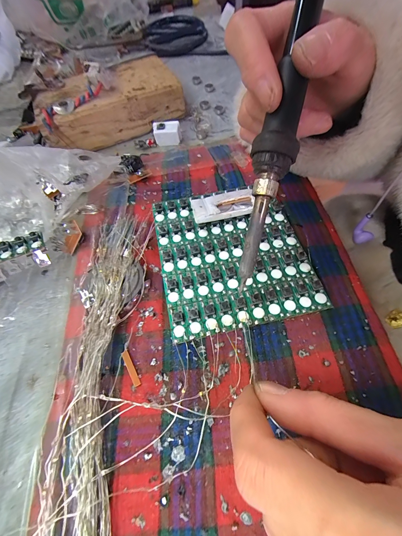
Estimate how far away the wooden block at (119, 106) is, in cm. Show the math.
Endpoints: (38, 128), (180, 81)
Physical size ≈ 15.9 cm
Size in pixels = √((180 - 38)² + (128 - 81)²) = 150 px
Focal length ≈ 250 px
Depth = focal length × physical size / size in pixels = 250 × 15.9 / 150 = 26.5 cm
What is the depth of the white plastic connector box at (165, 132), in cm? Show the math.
Endpoints: (153, 133), (181, 133)
Physical size ≈ 2.9 cm
Size in pixels = 181 - 153 = 28 px
Depth = focal length × physical size / size in pixels = 250 × 2.9 / 28 = 25.9 cm
